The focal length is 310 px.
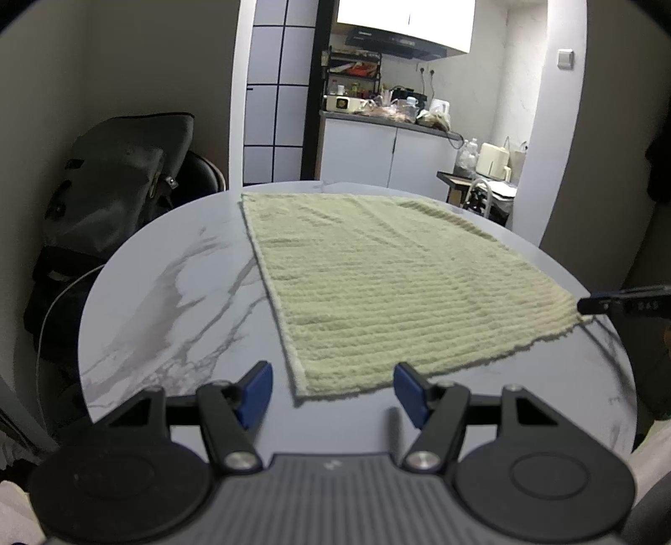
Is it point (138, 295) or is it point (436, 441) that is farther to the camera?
point (138, 295)

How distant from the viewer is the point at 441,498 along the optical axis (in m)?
0.045

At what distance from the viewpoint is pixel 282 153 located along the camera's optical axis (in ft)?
7.838

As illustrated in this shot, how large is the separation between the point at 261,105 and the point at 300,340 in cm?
253.7

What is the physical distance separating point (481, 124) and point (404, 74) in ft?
2.755

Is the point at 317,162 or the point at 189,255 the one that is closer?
the point at 189,255

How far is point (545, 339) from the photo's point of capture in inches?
8.79

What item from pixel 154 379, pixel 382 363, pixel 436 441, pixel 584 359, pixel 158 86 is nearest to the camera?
pixel 436 441

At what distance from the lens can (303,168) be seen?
97.07 inches

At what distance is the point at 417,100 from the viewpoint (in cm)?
191.2

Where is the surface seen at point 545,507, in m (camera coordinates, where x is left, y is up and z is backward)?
(-0.039, -0.038, -0.036)

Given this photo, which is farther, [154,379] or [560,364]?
[560,364]

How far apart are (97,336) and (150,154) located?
584 mm

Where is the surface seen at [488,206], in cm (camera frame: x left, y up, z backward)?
(-69.9, 40.2, -122.3)

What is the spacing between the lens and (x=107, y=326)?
7.08 inches

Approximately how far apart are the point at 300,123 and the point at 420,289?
2.457 meters

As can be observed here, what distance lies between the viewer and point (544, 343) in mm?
218

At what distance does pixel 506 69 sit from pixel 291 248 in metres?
2.991

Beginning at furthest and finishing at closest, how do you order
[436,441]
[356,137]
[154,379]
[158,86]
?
[356,137], [158,86], [154,379], [436,441]

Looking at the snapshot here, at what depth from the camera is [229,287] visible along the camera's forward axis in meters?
0.236

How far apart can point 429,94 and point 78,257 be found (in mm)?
2630

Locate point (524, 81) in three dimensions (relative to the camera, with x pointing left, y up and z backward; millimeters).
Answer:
(-1581, 1770, -1720)

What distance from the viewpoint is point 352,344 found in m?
0.197
